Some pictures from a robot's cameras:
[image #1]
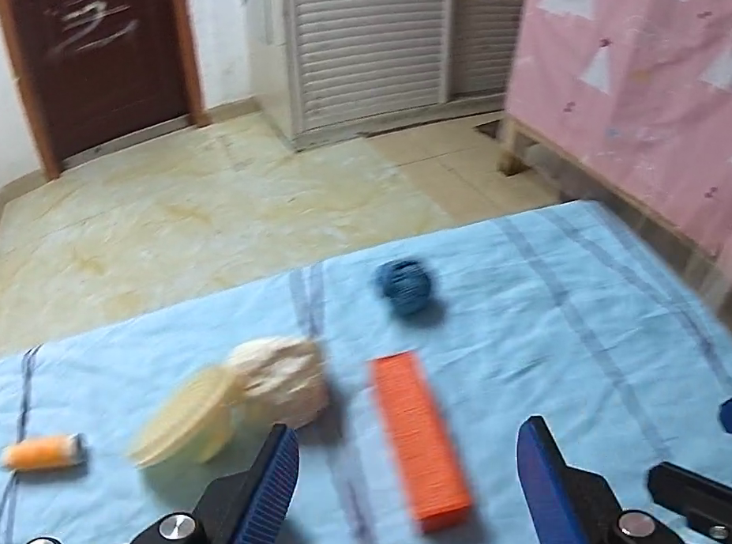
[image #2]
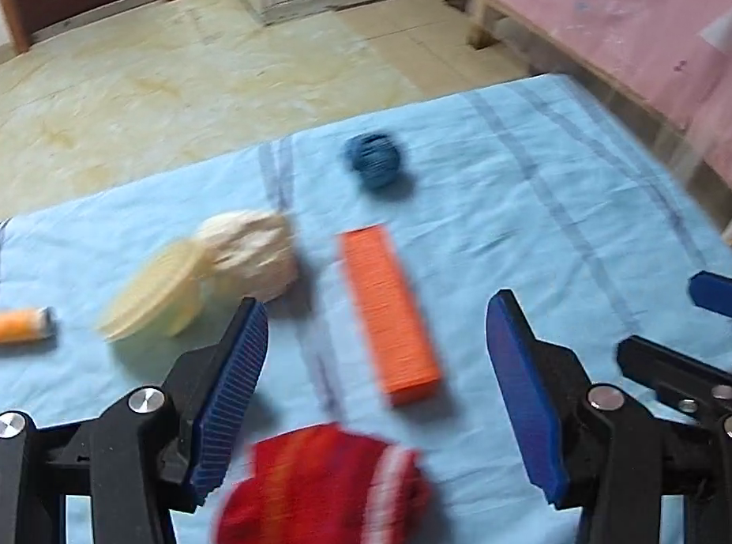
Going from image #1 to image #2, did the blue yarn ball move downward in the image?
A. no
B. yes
A
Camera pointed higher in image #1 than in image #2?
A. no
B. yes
B
